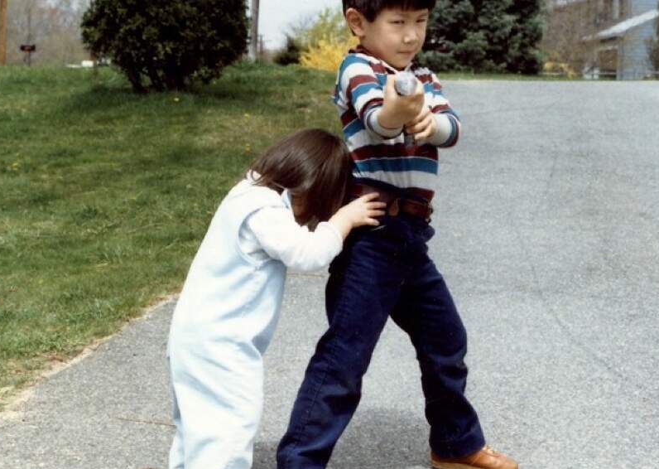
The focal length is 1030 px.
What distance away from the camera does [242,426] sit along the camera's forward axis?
2.83 metres

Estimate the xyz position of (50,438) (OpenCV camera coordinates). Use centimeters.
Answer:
(-93, 68, 343)

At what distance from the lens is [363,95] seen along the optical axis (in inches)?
108

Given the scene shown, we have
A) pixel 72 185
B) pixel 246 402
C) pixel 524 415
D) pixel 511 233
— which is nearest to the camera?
pixel 246 402

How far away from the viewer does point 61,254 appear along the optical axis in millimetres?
6672

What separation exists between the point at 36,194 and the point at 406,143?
6.33m

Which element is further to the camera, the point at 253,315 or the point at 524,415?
the point at 524,415

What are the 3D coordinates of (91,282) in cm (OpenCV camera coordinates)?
(-131, 27, 566)

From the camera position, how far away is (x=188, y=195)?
26.8ft

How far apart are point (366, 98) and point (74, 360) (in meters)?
2.15

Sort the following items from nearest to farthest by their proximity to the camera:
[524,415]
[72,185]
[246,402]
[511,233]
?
1. [246,402]
2. [524,415]
3. [511,233]
4. [72,185]

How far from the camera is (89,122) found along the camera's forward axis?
11.3 metres

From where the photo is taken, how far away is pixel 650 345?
470 cm

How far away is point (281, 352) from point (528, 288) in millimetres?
1767

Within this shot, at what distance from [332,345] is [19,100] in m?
10.7

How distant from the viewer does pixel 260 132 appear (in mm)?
10347

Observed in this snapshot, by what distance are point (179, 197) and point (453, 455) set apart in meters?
5.16

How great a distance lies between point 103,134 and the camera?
35.1 feet

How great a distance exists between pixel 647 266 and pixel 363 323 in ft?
12.3

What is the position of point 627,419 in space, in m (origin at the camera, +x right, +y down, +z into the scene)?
(1.08, 0.67, 3.73)

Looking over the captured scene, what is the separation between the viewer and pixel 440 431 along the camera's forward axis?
127 inches

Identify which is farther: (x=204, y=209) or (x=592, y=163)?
(x=592, y=163)

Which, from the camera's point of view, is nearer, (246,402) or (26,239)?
(246,402)
